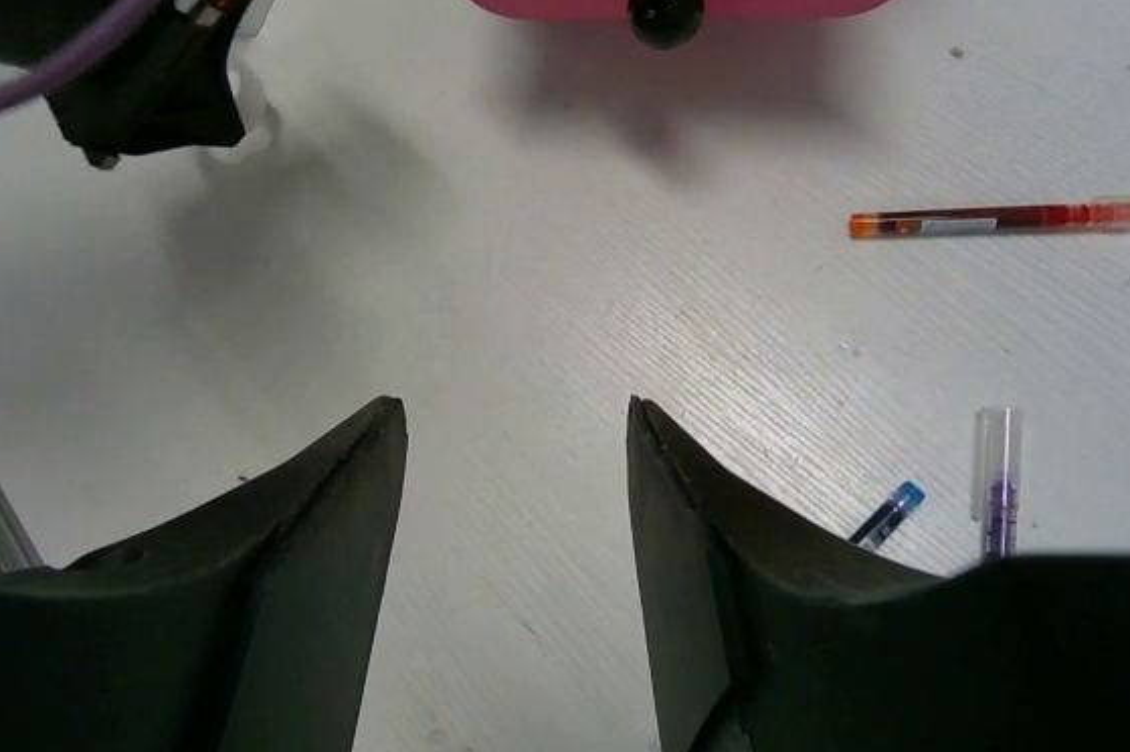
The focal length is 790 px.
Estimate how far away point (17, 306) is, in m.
0.438
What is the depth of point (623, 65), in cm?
40.7
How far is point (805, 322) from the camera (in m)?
0.342
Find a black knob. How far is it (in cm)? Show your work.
Position in the image: (666, 3)
Edges: (629, 10), (702, 10)
Size in pixels = 702 - 629 = 73 px
Physical size ≈ 2.8 cm
Distance = focal length * physical size / size in pixels = 790 * 2.8 / 73 = 30.3 cm
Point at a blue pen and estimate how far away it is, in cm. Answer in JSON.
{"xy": [900, 504], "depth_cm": 30.4}
